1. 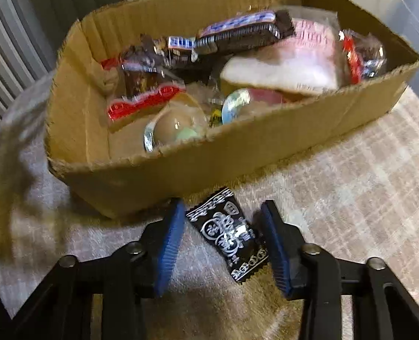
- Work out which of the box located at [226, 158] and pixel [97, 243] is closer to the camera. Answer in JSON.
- {"value": "box located at [226, 158]"}
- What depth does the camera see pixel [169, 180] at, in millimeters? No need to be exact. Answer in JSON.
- {"value_mm": 101}
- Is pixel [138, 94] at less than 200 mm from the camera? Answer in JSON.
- {"value": true}
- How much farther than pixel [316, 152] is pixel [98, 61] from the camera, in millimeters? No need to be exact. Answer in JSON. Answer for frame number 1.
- {"value_mm": 41}
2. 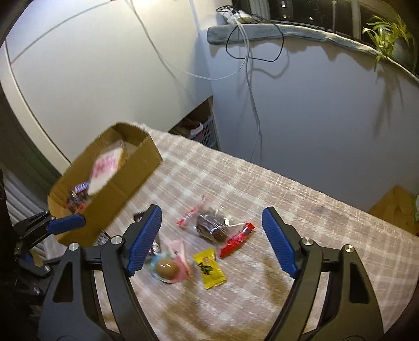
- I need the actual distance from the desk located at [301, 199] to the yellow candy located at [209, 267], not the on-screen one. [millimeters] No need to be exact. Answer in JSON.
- {"value_mm": 154}
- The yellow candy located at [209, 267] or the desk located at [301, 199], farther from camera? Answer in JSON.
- {"value": "desk"}
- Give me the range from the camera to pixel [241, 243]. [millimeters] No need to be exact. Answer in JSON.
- {"value_mm": 184}
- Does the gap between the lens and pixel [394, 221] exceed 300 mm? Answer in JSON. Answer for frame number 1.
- {"value": false}
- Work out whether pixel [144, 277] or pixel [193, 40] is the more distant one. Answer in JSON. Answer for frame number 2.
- {"value": "pixel [193, 40]"}
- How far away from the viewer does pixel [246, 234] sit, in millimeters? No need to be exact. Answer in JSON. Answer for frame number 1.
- {"value_mm": 118}
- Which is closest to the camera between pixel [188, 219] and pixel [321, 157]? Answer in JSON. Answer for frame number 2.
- {"value": "pixel [188, 219]"}
